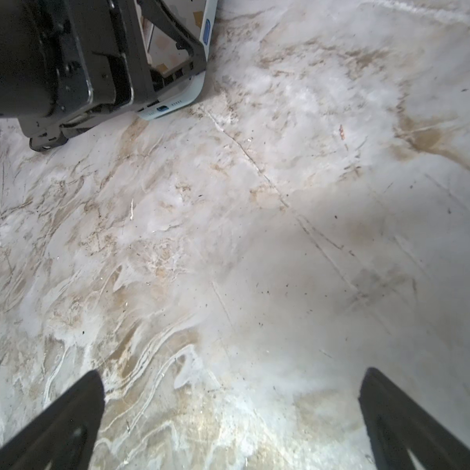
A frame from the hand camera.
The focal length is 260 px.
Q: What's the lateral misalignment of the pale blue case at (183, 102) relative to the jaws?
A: 38 millimetres left.
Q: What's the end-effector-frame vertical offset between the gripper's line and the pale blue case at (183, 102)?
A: 79 millimetres up.
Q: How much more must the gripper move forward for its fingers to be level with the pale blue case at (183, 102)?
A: Approximately 182 millimetres.
